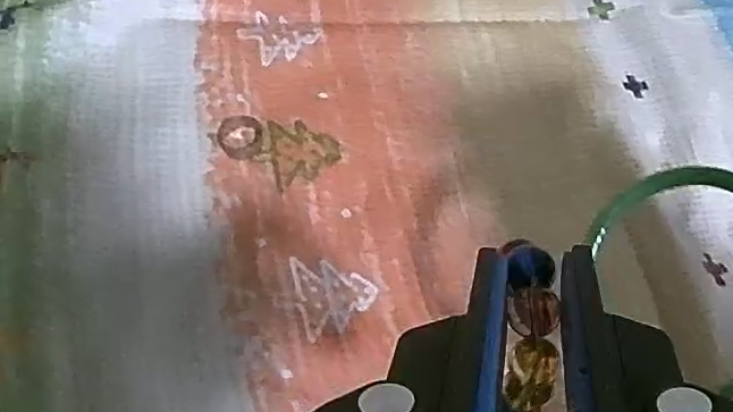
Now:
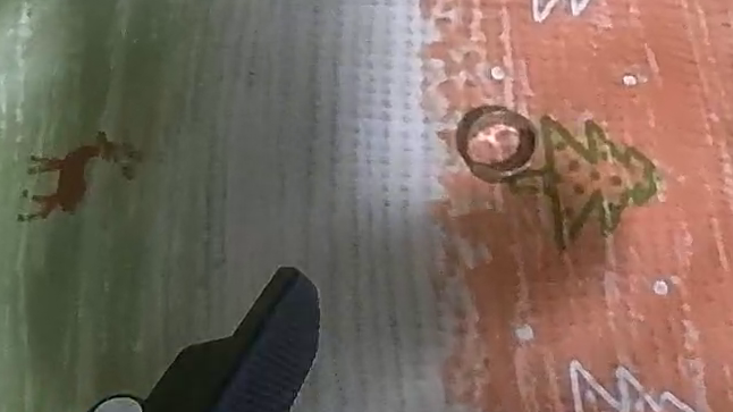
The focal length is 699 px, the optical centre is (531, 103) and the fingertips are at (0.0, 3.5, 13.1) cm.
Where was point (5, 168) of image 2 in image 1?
out of view
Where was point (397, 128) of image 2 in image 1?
[182, 133]
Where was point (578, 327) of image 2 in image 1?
[294, 237]
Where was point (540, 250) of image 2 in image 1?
[269, 195]
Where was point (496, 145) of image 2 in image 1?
[240, 139]
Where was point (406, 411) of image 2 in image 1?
[192, 293]
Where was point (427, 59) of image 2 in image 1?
[198, 93]
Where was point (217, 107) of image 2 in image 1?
[77, 130]
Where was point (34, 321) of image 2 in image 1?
out of view
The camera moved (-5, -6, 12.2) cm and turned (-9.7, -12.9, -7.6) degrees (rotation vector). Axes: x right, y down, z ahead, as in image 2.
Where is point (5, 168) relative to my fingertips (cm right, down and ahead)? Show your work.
In image 1: out of view, so can't triangulate
Estimated depth ≈ 15.2 cm
Right of the camera ≈ -14.5 cm
Down from the camera ≈ 1.8 cm
From the fingertips = (right, down, depth) − fingertips = (-14.5, 1.8, 15.2) − (0.0, 3.5, 13.1) = (-14.5, -1.7, 2.1) cm
Is that point where the fingertips would close? no
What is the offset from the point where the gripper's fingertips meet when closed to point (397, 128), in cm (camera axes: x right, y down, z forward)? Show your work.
In image 1: (182, 133)
Lens distortion: noticeable, but triangulation still works here
Corrected for the turn = (182, 133) rotated by (9.7, 12.9, 7.6) degrees = (365, -17)
Shift in y = -17 − 128 = -145 px
Pixels from centre = -17 − 103 = -120 px
Depth = (focal length × move down − pixels from centre × move ahead) ÷ shift = (699 × (-6) − (-120) × 12.2) ÷ (-145) = (-4194 − (-1464)) ÷ (-145) = -2730 ÷ (-145) = 18.8 cm
Right of the camera = (x − centre x) × depth ÷ focal length = (397 − 531) × 18.8 ÷ 699 = -3.6 cm
Down from the camera = (y − centre y) × depth ÷ focal length = (128 − 103) × 18.8 ÷ 699 = 0.7 cm
From the fingertips = (right, down, depth) − fingertips = (-3.6, 0.7, 18.8) − (0.0, 3.5, 13.1) = (-3.6, -2.8, 5.7) cm
Is that point where the fingertips would close? no
